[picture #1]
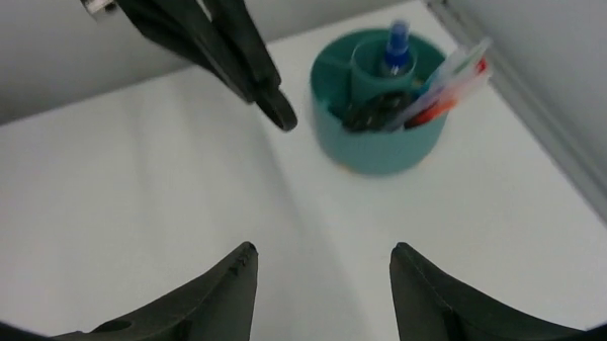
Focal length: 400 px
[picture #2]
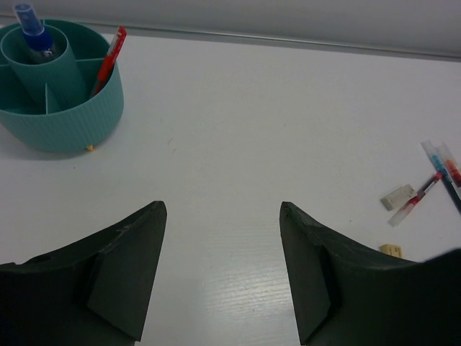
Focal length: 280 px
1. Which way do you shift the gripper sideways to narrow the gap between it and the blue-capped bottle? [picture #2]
Left.
